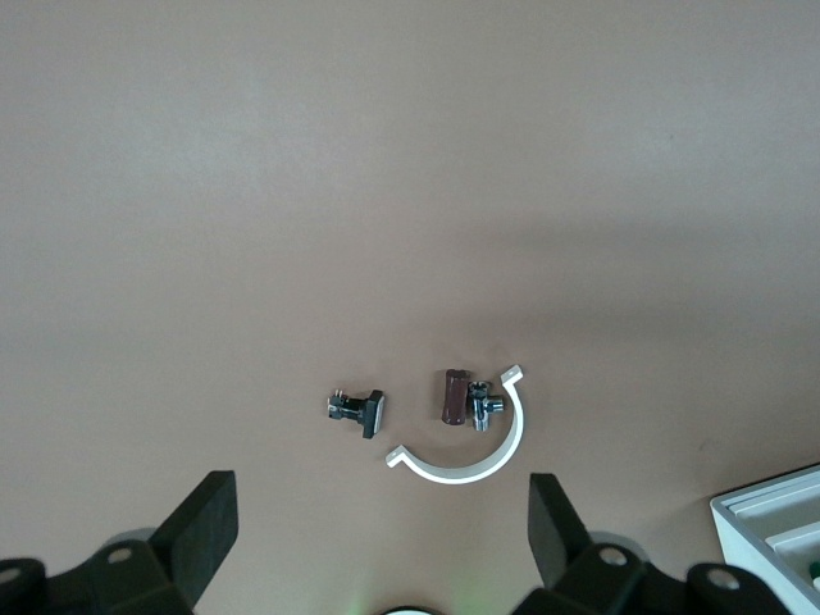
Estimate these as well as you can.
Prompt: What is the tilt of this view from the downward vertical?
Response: 14°

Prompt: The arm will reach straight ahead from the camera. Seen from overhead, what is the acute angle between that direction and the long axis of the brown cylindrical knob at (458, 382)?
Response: 8°

